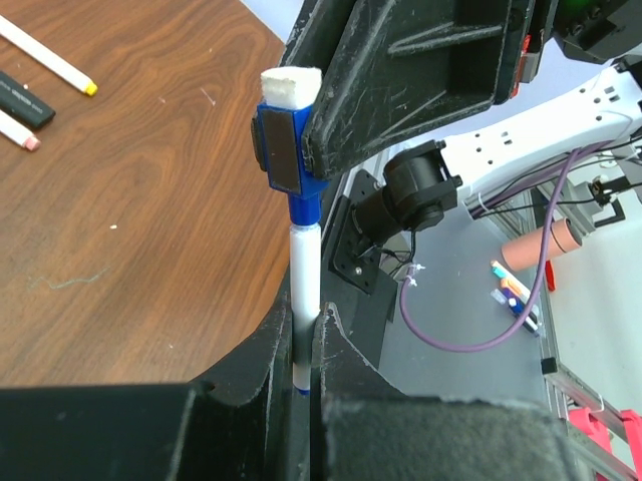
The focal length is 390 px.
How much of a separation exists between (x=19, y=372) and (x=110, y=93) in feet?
0.861

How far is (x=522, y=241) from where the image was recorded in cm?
80.4

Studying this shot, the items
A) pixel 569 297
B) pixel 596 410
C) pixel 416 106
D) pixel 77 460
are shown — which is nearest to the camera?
pixel 77 460

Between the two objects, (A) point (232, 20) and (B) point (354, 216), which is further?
(A) point (232, 20)

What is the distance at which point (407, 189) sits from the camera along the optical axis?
43.8cm

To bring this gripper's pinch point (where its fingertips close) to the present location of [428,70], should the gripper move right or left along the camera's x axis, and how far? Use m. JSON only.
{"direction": "right", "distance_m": 0.039}

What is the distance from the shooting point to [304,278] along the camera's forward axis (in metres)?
0.118

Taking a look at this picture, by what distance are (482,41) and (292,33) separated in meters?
0.061

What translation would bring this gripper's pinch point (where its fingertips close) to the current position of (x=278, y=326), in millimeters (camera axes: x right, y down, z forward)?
(-6, 0, -32)

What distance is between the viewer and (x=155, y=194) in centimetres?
36.4

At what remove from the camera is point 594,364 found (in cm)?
214.1

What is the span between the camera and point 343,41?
0.301ft

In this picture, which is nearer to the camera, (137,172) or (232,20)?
(137,172)

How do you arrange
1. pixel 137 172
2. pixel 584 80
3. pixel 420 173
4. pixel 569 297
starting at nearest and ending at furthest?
pixel 137 172
pixel 420 173
pixel 584 80
pixel 569 297

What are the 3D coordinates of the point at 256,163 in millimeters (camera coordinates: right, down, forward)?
(-85, -96, 467)

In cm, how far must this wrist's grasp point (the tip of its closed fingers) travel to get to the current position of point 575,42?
20.3

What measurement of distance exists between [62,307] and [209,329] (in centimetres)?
11.2

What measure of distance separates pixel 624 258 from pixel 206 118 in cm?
280.5

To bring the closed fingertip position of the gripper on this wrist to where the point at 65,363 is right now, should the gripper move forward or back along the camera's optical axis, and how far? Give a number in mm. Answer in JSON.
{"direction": "forward", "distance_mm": 118}

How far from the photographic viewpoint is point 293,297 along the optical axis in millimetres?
124

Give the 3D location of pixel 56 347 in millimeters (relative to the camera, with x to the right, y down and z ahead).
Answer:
(-187, 71, 267)

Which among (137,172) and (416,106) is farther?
(137,172)

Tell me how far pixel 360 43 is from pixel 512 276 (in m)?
0.776

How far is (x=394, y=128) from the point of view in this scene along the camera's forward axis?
0.111 m

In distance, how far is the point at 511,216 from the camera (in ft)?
3.111

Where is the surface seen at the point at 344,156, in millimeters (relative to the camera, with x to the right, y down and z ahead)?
(4, -21, 96)

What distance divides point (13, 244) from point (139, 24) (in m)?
0.298
